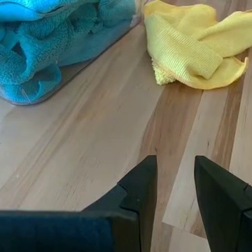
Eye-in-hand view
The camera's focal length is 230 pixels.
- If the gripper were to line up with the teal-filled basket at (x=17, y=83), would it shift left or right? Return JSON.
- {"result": "left"}
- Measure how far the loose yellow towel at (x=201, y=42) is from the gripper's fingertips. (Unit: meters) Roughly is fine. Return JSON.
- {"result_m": 0.20}
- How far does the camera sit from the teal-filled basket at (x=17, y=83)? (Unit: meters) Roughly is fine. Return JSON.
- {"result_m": 0.21}
